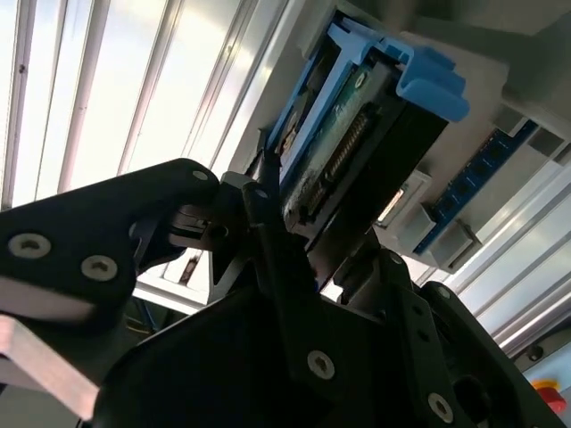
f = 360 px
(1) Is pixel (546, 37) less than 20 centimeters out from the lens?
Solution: yes
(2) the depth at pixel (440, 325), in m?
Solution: Relative to the camera, pixel (440, 325) sits at a depth of 0.106 meters.
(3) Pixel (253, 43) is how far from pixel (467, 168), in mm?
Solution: The Euclidean distance from pixel (467, 168) to pixel (253, 43) measures 175 millimeters.
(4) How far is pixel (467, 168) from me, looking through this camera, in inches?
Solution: Pixel (467, 168) is at a depth of 10.2 inches.
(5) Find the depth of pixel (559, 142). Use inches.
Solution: The distance from the camera to pixel (559, 142) is 9.0 inches.
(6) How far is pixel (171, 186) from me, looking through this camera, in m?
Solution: Measured from the camera, pixel (171, 186) is 0.095 meters away.
